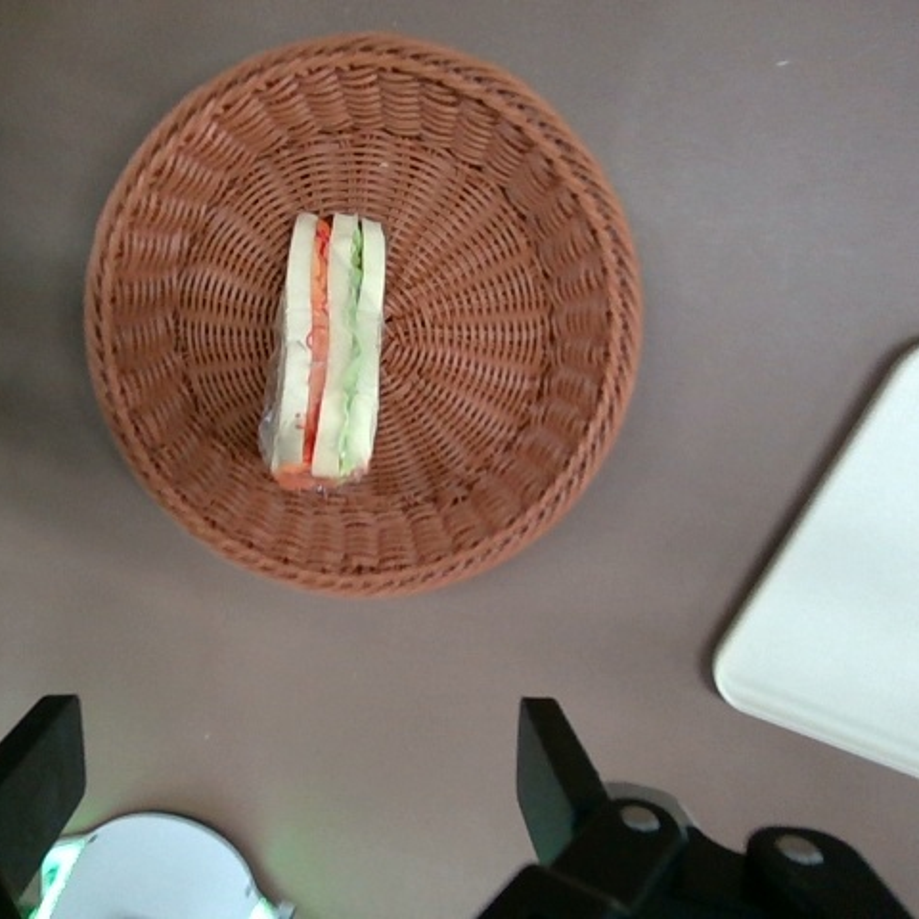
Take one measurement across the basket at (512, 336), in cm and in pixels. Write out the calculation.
Physical span ≈ 28.8 cm
Opposite edges: (87, 314), (640, 314)
Apparent span = 640 - 87 = 553 px
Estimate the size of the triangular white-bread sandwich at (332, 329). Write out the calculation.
Physical span ≈ 13.7 cm
Opposite edges: (317, 486), (344, 215)
Apparent span = √((344 - 317)² + (486 - 215)²) = 272 px
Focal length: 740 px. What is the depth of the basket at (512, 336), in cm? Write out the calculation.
Depth = focal length × physical span / apparent span = 740 × 28.8 / 553 = 38.5 cm
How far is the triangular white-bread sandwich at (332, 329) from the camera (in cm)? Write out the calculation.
Depth = focal length × physical span / apparent span = 740 × 13.7 / 272 = 37.3 cm
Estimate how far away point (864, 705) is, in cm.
48.7
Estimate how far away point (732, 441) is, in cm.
44.4
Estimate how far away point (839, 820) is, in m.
0.518
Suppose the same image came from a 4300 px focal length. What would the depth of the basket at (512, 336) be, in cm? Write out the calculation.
Depth = focal length × physical span / apparent span = 4300 × 28.8 / 553 = 223.9 cm
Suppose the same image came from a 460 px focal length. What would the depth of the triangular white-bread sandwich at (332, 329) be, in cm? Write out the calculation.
Depth = focal length × physical span / apparent span = 460 × 13.7 / 272 = 23.2 cm
